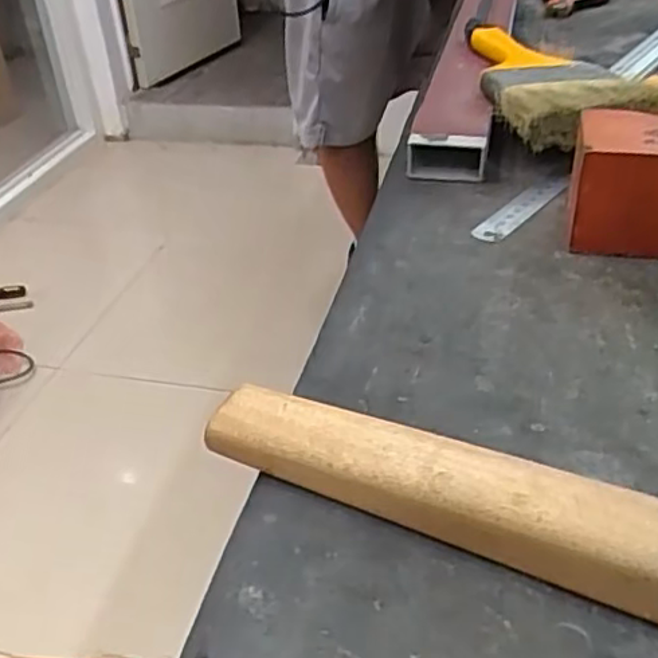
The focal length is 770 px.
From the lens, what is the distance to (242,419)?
30.2 centimetres

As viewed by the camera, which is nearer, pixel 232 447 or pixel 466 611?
pixel 466 611

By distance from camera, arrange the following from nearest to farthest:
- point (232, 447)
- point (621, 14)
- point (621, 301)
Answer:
1. point (232, 447)
2. point (621, 301)
3. point (621, 14)

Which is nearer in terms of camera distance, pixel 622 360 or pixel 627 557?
pixel 627 557

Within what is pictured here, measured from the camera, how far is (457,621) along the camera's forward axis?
24.6 cm

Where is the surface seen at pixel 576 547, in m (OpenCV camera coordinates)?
(0.078, 0.068, 0.238)

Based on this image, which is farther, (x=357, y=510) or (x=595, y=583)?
(x=357, y=510)

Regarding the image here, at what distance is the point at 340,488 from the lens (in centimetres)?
28.3

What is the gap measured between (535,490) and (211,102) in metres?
2.497

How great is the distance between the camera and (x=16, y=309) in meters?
1.845

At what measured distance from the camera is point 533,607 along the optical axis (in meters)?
0.249

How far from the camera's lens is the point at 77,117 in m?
2.568

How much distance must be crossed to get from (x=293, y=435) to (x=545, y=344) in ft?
0.463

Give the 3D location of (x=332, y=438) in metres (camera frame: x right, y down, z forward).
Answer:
(0.001, 0.040, 0.283)

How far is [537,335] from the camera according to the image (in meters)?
0.369

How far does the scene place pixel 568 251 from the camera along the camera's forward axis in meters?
0.431

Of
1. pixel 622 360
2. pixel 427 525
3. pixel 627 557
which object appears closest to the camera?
pixel 627 557

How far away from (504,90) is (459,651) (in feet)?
1.348

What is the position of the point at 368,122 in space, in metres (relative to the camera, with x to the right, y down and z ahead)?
(0.079, -0.410, 1.545)

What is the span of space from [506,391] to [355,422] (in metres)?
0.084

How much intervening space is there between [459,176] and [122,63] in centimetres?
229.3

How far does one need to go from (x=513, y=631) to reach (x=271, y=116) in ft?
7.666

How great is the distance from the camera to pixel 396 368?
353 mm
